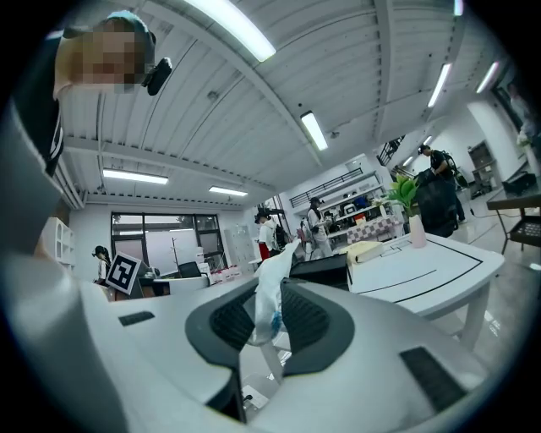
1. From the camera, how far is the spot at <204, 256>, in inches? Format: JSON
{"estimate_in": 163.5}
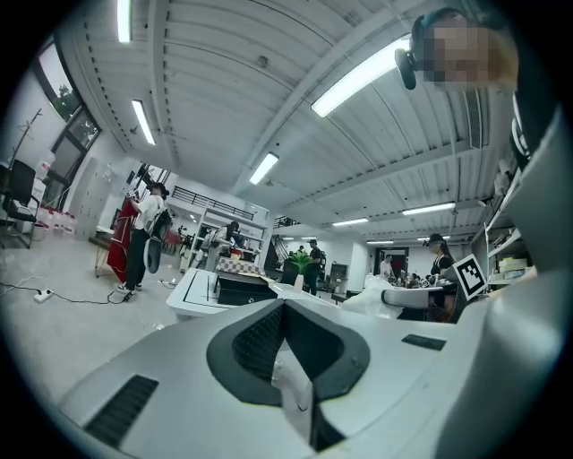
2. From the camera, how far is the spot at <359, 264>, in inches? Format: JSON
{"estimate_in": 191.7}
